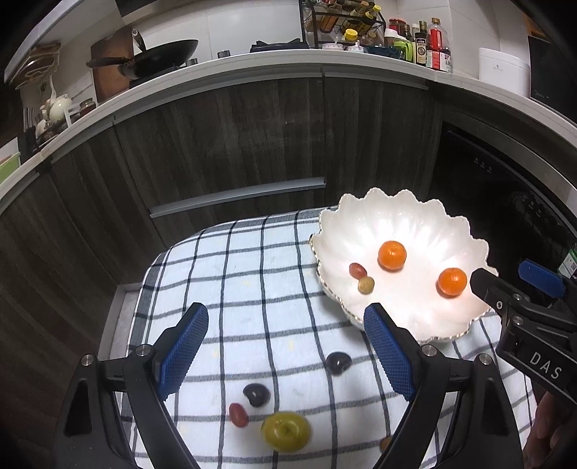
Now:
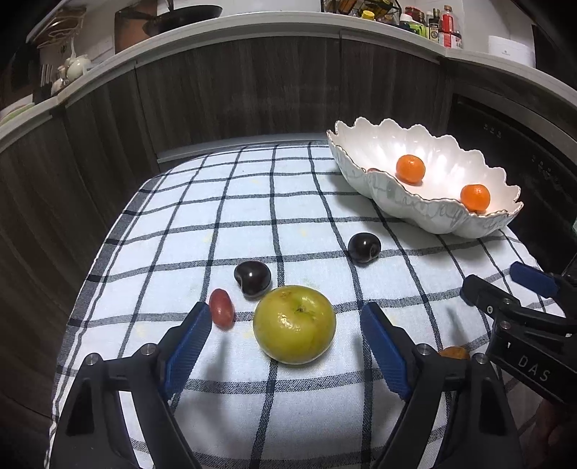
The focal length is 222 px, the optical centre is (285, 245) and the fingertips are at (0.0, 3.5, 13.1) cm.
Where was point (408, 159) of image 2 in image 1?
[389, 249]
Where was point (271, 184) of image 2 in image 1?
[261, 286]
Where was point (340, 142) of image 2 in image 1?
[324, 237]
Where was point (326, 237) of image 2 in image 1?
[309, 350]
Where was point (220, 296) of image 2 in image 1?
[236, 408]
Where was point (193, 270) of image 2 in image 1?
[211, 384]
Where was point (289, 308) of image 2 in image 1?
[281, 431]
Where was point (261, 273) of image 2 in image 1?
[262, 393]
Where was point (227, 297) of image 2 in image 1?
[241, 408]
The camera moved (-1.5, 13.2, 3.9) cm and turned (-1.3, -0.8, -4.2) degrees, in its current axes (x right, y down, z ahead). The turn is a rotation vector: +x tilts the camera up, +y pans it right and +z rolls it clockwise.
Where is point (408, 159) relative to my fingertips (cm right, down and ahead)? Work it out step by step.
Match in image 1: (389, 249)
Lens distortion: too large to triangulate
Depth by eye ≈ 26.1 cm
Right of the camera ≈ 17.3 cm
Down from the camera ≈ -12.1 cm
From the fingertips = (right, down, depth) − fingertips = (17.3, -12.1, 26.1) − (0.0, 3.5, 13.1) = (17.3, -15.6, 13.0) cm
Would the fingertips close on that exact spot? no
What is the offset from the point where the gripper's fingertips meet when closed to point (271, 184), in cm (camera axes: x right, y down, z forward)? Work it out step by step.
Match in image 1: (261, 286)
Lens distortion: small
Without the rotation = (261, 286) rotated by (1.3, 0.8, 4.2) degrees = (261, 279)
Shift in y = 279 − 184 = 95 px
Pixels from centre = 279 − 245 = 34 px
Depth = (focal length × move down − pixels from centre × move ahead) ÷ shift = (222 × 13.2 − 34 × 3.9) ÷ 95 = (2930.4 − 132.6) ÷ 95 = 2797.8 ÷ 95 = 29.5 cm
Right of the camera ≈ -2.0 cm
Down from the camera ≈ -8.4 cm
From the fingertips = (right, down, depth) − fingertips = (-2.0, -8.4, 29.5) − (0.0, 3.5, 13.1) = (-2.0, -11.9, 16.4) cm
Would the fingertips close on that exact spot? no
